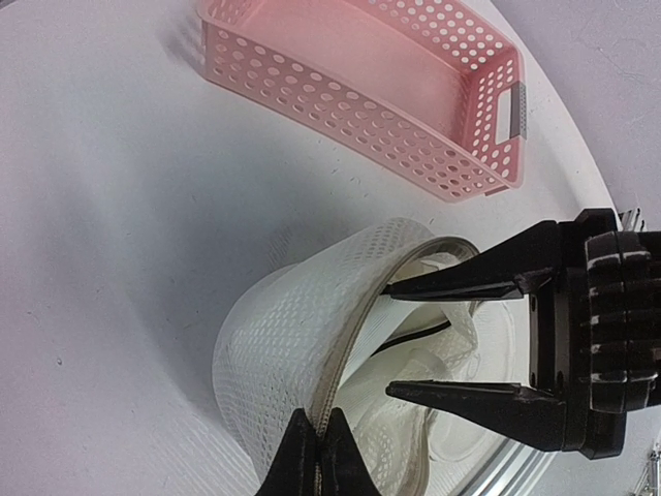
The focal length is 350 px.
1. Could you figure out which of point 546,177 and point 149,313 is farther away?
point 546,177
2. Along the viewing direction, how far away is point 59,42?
23.2 centimetres
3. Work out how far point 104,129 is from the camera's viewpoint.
23.9 centimetres
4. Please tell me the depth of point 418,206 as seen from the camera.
32.4 centimetres
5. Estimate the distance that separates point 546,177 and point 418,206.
24.8 centimetres
